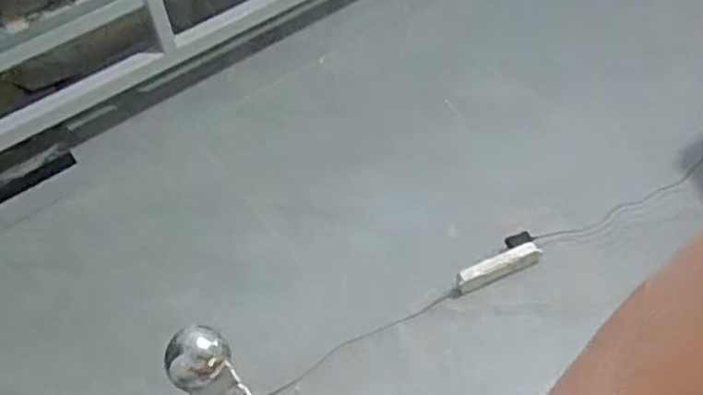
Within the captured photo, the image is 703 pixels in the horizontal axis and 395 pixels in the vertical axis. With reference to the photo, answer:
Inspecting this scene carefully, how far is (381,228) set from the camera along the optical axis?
1666 mm

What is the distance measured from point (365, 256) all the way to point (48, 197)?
2.661ft

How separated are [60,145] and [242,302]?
732mm

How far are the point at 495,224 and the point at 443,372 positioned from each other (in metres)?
0.397

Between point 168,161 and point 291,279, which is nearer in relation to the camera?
point 291,279

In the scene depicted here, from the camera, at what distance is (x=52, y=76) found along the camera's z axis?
2092 millimetres

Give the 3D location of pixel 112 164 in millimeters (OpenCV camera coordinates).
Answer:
(-607, -83, 1762)

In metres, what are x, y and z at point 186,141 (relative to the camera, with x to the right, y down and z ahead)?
(-0.422, -0.143, 1.783)

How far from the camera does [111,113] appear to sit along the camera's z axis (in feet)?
6.550

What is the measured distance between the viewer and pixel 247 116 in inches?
72.18

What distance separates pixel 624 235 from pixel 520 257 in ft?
0.787

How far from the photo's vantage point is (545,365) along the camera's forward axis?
4.734 feet

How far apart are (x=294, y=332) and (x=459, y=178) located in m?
0.589

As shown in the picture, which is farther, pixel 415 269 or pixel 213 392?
pixel 415 269

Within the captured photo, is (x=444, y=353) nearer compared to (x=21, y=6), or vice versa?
(x=444, y=353)

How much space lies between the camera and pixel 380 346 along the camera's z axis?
57.02 inches

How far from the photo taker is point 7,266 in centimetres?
167.9

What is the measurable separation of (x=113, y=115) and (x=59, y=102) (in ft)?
0.502

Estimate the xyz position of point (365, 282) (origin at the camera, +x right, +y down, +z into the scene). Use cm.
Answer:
(3.3, 19.7, 160.5)

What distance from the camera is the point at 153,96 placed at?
6.638 feet

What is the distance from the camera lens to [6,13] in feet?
5.730

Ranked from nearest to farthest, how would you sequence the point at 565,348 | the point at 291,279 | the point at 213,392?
1. the point at 213,392
2. the point at 565,348
3. the point at 291,279

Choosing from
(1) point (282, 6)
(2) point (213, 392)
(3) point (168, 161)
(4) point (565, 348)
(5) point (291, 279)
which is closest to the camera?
(2) point (213, 392)
